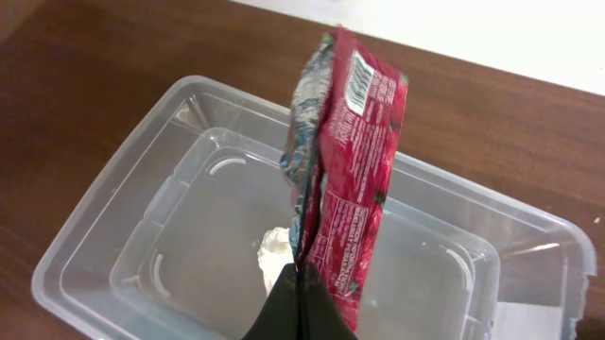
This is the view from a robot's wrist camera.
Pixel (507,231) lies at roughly 246 mm from the camera.
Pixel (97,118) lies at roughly 360 mm from the camera.
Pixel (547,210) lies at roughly 315 mm from the camera.
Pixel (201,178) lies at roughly 323 mm from the camera.
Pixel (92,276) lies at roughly 233 mm from the camera.
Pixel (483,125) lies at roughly 355 mm from the camera.
